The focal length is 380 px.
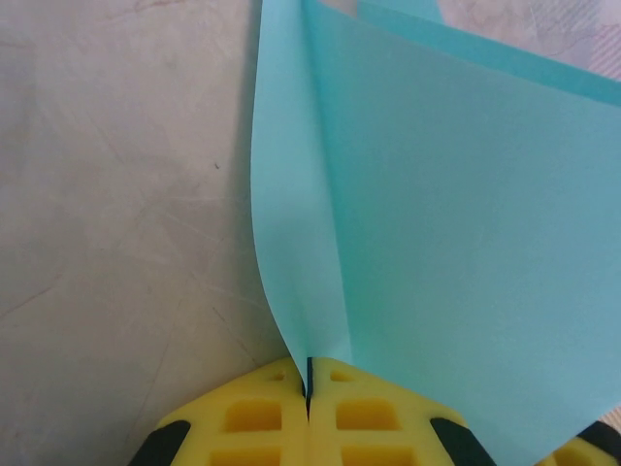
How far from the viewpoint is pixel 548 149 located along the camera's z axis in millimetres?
83

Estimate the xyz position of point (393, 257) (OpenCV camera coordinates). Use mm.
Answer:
(21, 6, 90)

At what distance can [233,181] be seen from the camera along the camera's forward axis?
70mm

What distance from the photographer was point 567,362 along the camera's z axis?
0.09m

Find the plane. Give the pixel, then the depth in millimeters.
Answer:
(437, 243), 88 millimeters

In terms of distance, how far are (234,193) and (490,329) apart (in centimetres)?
6.9

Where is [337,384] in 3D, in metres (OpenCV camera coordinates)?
(0.006, 0.030, 0.075)

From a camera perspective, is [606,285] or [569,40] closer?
[606,285]

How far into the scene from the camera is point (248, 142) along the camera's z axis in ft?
0.23

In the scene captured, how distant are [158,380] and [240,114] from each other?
5.0 cm

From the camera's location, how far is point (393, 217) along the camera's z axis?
0.09 meters

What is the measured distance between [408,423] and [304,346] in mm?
32

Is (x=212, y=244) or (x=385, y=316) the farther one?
(x=385, y=316)

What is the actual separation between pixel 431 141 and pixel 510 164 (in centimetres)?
1.9

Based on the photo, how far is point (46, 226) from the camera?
0.166 feet

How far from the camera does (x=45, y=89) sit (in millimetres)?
47

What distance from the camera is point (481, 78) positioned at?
0.263 ft

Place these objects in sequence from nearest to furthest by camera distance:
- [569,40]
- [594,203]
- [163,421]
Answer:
[163,421], [594,203], [569,40]
